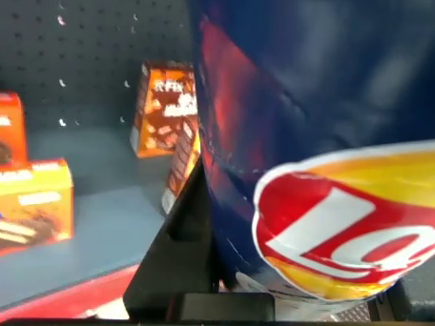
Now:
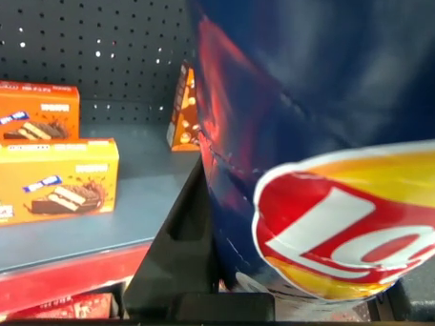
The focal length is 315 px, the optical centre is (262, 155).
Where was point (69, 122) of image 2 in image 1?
[11, 136]
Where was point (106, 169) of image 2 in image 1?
[58, 198]
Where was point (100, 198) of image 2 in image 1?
[54, 227]
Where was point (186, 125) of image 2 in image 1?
[151, 129]
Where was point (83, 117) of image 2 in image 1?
[30, 126]
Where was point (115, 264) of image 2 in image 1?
[76, 301]
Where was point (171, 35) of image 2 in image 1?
[130, 29]
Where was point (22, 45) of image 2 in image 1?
out of view
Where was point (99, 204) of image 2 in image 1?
[54, 233]
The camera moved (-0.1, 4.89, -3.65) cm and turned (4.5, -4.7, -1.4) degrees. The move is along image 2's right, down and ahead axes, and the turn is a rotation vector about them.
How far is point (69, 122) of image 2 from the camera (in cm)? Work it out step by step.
In image 1: (11, 136)
Lens distortion: small
Without the rotation = (11, 136) rotated by (-4.5, 4.7, 1.4) degrees = (51, 156)
Disparity in y = 156 − 122 = 34 px
Pixels from centre = 156 − 155 = 1 px
Depth = (focal length × move down − pixels from centre × move ahead) ÷ disparity = (315 × 4.89 − 1 × (-3.65)) ÷ 34 = (1540.35 − (-3.65)) ÷ 34 = 1544 ÷ 34 = 45.4 cm
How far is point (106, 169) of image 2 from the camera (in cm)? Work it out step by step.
In image 1: (58, 198)
Lens distortion: small
Without the rotation = (58, 198) rotated by (-4.5, 4.7, 1.4) degrees = (89, 216)
Disparity in y = 216 − 169 = 47 px
Pixels from centre = 216 − 155 = 61 px
Depth = (focal length × move down − pixels from centre × move ahead) ÷ disparity = (315 × 4.89 − 61 × (-3.65)) ÷ 47 = (1540.35 − (-222.65)) ÷ 47 = 1763 ÷ 47 = 37.5 cm
